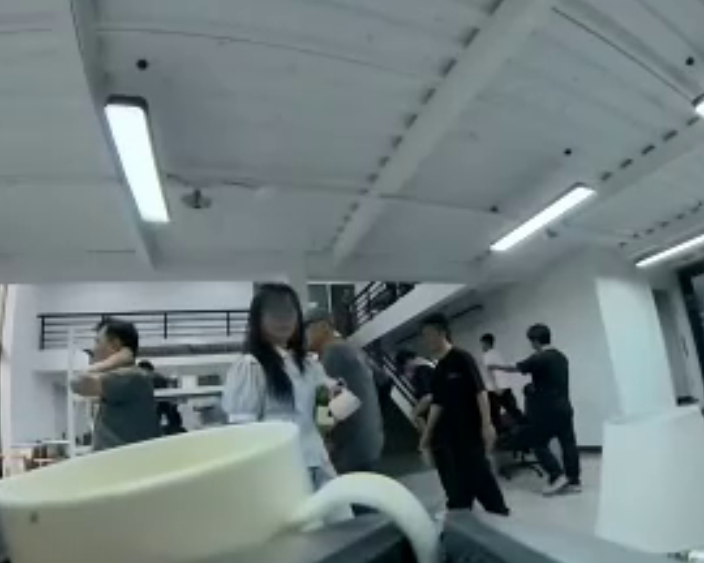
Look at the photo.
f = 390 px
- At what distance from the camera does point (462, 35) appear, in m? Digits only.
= 1.97
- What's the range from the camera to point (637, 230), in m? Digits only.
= 4.55
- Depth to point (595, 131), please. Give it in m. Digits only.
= 2.68
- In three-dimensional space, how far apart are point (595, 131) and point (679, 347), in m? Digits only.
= 4.37
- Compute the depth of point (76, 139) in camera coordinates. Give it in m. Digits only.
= 2.44
